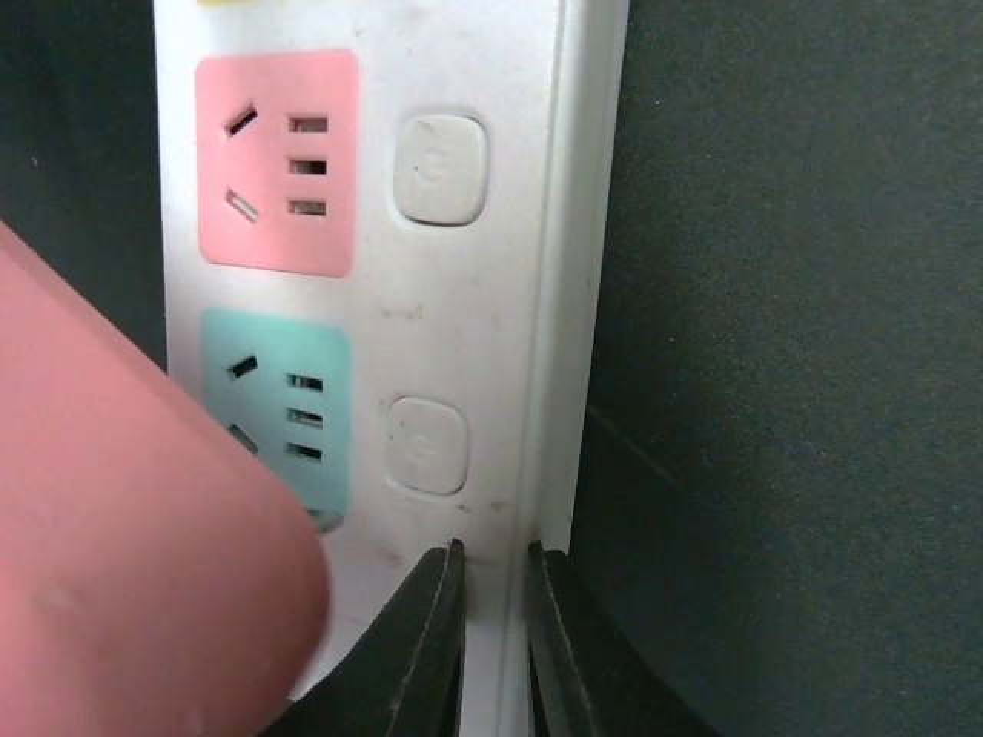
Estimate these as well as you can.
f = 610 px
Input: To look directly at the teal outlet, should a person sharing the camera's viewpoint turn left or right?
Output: left
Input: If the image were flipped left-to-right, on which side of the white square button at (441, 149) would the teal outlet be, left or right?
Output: right
